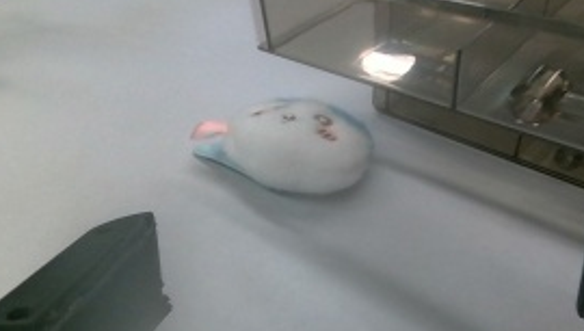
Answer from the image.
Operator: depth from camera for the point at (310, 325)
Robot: about 15.2cm
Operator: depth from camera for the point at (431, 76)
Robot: about 14.5cm
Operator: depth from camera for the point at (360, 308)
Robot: about 15.6cm
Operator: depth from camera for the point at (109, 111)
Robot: about 28.7cm
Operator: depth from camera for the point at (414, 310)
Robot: about 15.3cm
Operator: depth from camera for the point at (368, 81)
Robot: about 16.3cm
